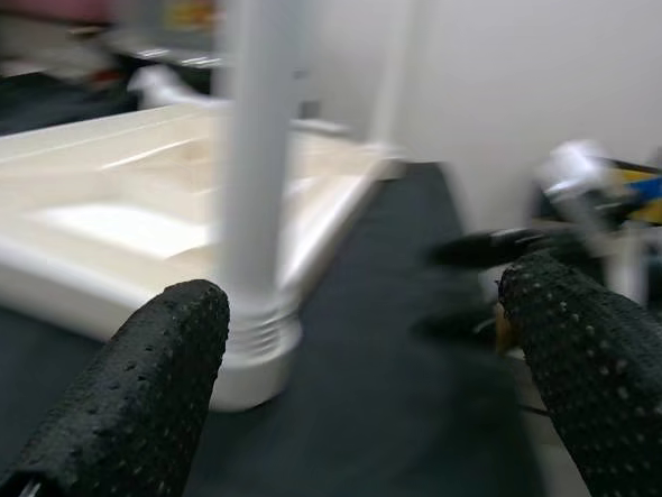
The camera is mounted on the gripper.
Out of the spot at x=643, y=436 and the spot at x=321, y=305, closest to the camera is the spot at x=643, y=436.
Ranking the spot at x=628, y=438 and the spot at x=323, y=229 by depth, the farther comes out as the spot at x=323, y=229.
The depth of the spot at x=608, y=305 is 74mm.
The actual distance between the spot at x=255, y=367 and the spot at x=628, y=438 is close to 213mm.
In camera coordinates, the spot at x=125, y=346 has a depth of 70mm.
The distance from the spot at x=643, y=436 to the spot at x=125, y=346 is 75mm.
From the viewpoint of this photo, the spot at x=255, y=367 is 254mm away.
